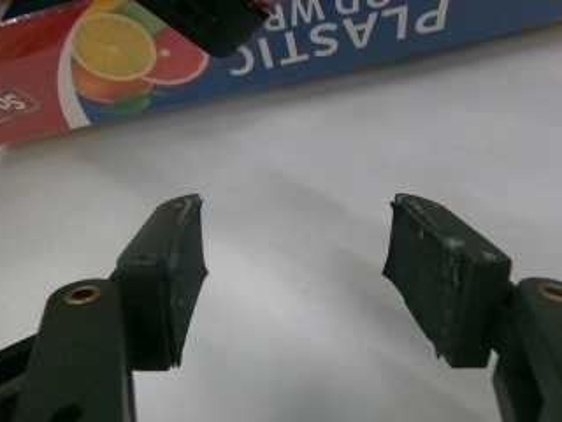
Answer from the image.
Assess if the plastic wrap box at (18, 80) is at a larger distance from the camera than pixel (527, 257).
yes

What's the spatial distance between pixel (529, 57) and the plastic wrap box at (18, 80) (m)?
0.22m

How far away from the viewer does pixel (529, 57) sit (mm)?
161mm

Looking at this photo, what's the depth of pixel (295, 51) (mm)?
160mm

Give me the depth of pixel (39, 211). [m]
0.18m

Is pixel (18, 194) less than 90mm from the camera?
no

